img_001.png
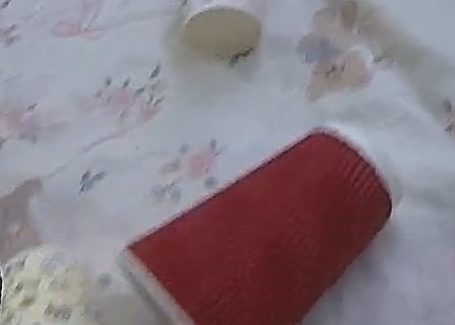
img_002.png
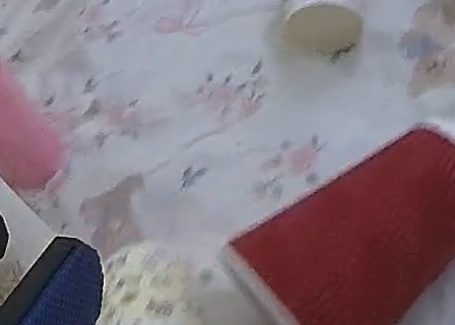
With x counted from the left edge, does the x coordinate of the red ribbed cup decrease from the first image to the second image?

no

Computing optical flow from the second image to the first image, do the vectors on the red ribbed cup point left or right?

left

